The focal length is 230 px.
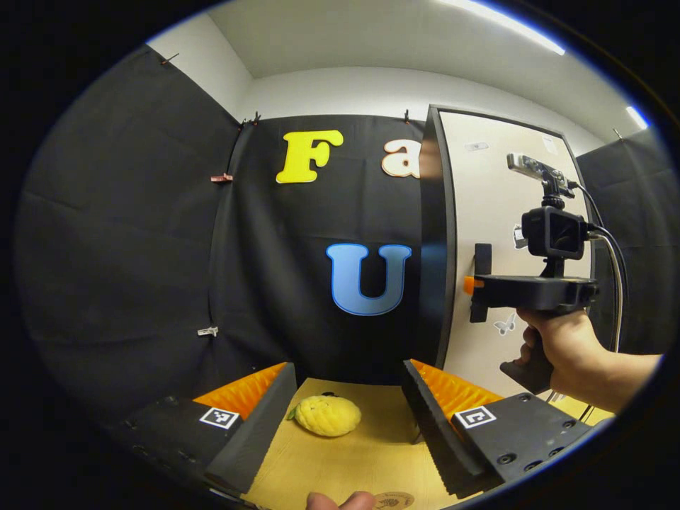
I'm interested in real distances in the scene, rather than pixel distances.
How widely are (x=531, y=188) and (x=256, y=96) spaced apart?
4.757 feet

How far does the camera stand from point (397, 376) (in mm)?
765

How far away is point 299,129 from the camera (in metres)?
0.89

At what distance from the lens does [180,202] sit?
64.7 centimetres

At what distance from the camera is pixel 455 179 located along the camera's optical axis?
36.0 cm

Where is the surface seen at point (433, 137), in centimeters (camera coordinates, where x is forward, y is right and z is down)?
(40.1, 20.1, -29.1)

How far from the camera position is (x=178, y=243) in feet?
2.13

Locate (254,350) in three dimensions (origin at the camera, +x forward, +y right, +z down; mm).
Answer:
(837, -366, 456)

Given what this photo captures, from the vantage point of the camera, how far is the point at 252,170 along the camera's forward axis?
0.89 m

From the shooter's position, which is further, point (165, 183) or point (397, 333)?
point (397, 333)

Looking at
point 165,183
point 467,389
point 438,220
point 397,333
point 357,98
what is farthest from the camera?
point 357,98

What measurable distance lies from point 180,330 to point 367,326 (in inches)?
27.46

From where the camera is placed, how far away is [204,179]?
0.75 metres

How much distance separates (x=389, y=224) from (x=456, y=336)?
559 mm

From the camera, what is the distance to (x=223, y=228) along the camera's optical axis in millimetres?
843

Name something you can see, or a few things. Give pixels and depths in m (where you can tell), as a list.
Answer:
- cable (620,300)
- handle (482,258): 0.337 m
- wooden table (356,460)
- round brown coaster (394,500)

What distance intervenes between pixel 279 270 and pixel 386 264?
40.5cm

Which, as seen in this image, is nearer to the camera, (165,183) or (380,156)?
(165,183)
